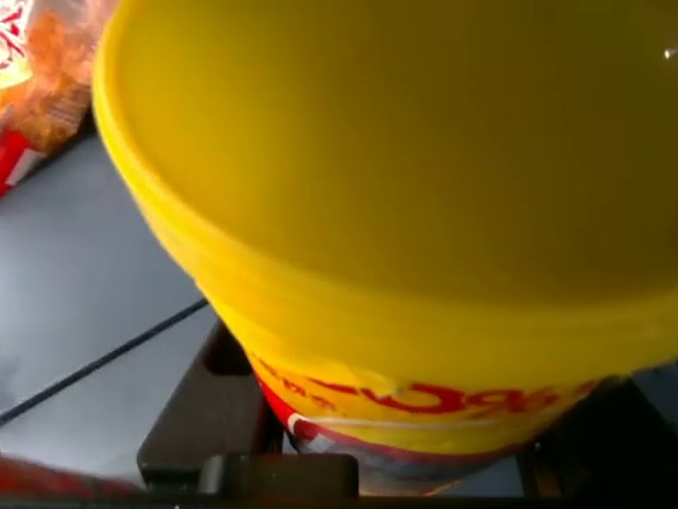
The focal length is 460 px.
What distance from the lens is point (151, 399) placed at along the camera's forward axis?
25.6cm

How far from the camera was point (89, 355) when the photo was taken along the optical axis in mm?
273

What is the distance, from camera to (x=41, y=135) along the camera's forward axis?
350 millimetres

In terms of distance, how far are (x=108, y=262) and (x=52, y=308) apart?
42mm

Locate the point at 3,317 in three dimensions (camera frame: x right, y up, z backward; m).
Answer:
(-0.206, -0.039, -0.291)

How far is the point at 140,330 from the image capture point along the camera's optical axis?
0.28 meters

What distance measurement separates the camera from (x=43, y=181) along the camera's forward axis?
0.36 meters

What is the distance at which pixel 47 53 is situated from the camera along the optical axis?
312 millimetres

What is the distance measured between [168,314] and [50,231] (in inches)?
4.66

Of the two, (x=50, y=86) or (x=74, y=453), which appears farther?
(x=50, y=86)

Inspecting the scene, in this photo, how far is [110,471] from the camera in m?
0.24

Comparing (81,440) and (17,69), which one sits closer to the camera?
(81,440)

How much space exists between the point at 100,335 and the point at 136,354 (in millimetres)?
27

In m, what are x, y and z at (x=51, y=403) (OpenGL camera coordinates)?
(-0.156, -0.081, -0.258)

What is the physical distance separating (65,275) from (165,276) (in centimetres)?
6.7

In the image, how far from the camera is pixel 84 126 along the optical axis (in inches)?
15.32

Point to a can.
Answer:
(465, 212)
